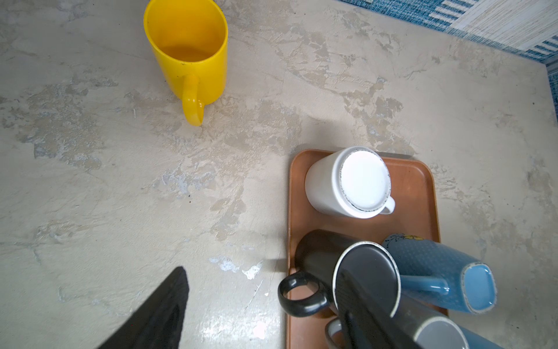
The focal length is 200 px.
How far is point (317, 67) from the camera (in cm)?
34.5
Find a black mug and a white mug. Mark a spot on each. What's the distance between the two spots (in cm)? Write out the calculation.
Black mug: pixel (330, 252), depth ≈ 21.4 cm
White mug: pixel (347, 182), depth ≈ 22.7 cm
Difference in the image plane ≈ 7.5 cm
Depth difference = 22.7 − 21.4 = 1.3 cm
Straight-line distance = √(difference in the image plane² + depth difference²) = √(7.5² + 1.3²) = 7.6 cm
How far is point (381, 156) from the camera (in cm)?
33.7
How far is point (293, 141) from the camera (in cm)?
31.2
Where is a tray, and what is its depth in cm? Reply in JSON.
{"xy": [413, 218], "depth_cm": 33.7}
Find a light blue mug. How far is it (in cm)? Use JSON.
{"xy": [444, 278], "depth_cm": 22.6}
